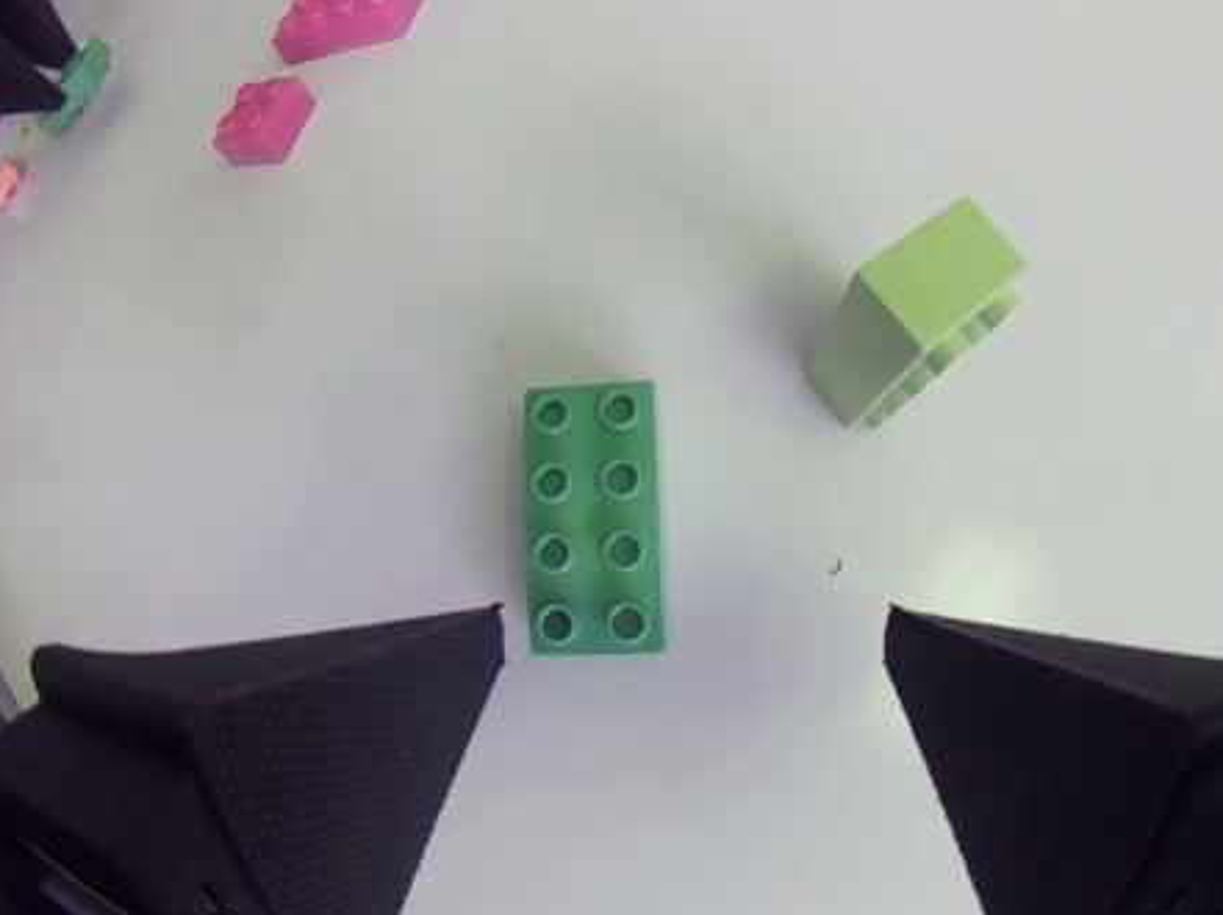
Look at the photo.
(1) How wide is the large green brick @ [592, 517] where the fingers would close on it?
Solution: approx. 0.031 meters
(2) Please tell me how long the large green brick @ [592, 517] is.
Solution: approx. 0.061 meters
(3) If I'm looking through this camera, how far away is the lime brick @ [919, 314]?
Solution: approx. 0.103 meters
(4) Based on this photo, what's the distance between the large green brick @ [592, 517] and the lime brick @ [919, 314]?
Solution: approx. 0.082 meters
